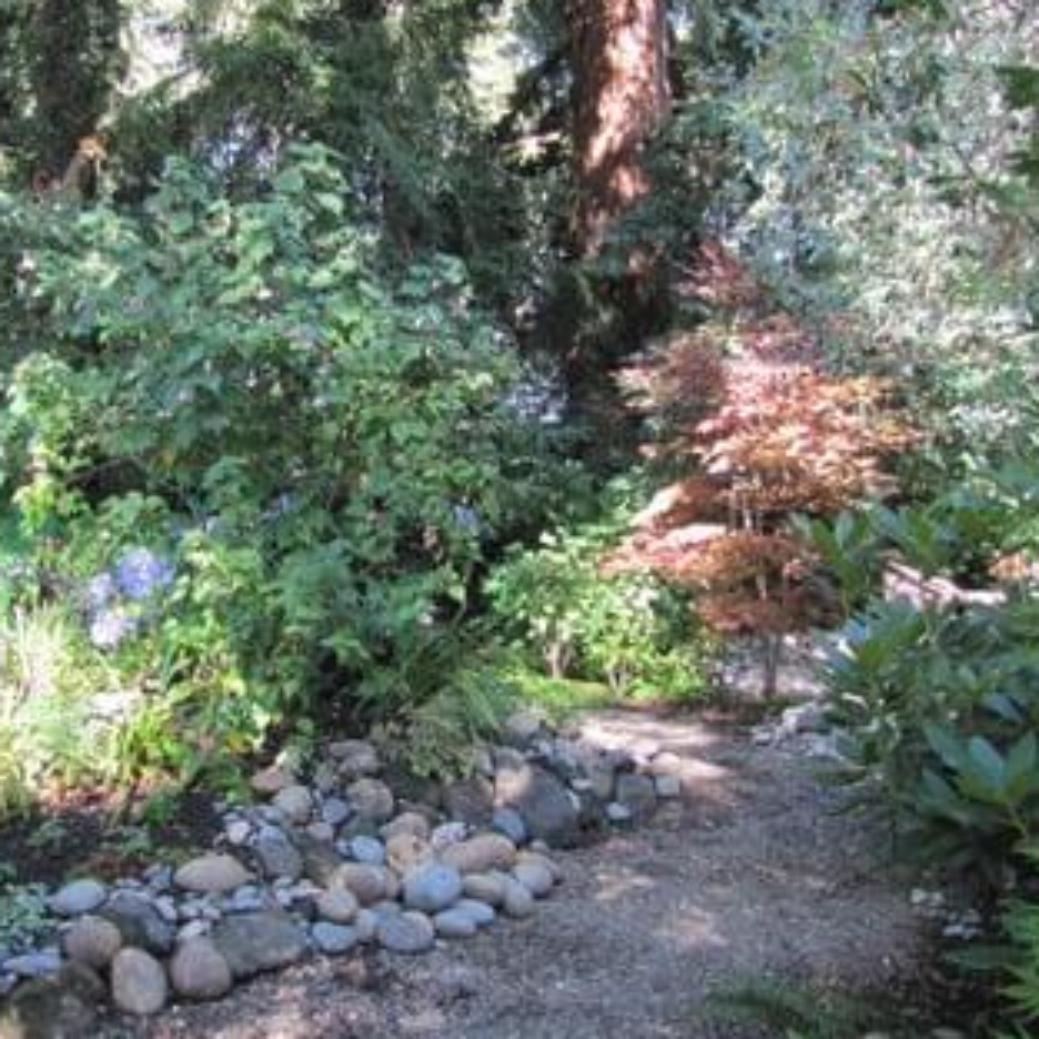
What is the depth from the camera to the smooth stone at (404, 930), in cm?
345.7
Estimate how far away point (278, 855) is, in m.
3.715
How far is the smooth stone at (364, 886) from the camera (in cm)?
364.8
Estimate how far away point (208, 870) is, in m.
3.572
